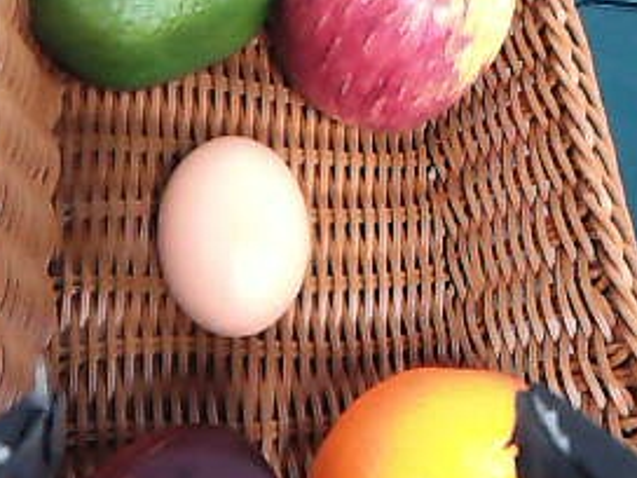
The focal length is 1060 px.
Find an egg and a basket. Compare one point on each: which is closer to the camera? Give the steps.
Egg: at (233, 214), depth ≈ 29.4 cm
Basket: at (471, 235), depth ≈ 34.9 cm
Compare the depths: 29.4 < 34.9
Closer to the camera: egg
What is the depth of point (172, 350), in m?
0.309
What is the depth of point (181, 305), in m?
0.298
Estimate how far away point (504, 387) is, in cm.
27.8
